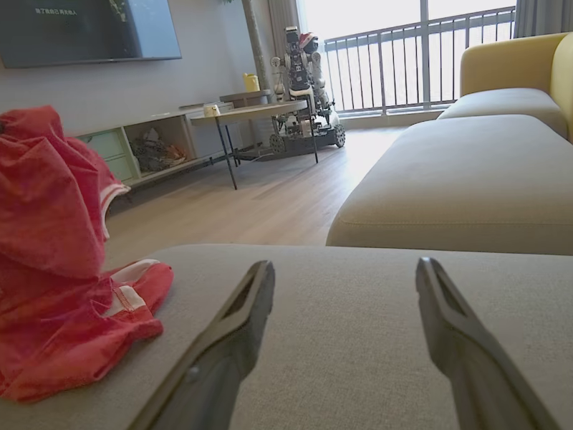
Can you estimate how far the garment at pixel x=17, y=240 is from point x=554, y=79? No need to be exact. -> 2.59m
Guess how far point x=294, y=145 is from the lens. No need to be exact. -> 3.16m
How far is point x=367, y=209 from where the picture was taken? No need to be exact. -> 0.68m
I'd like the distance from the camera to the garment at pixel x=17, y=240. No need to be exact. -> 0.33m
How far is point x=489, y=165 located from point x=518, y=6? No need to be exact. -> 3.12m
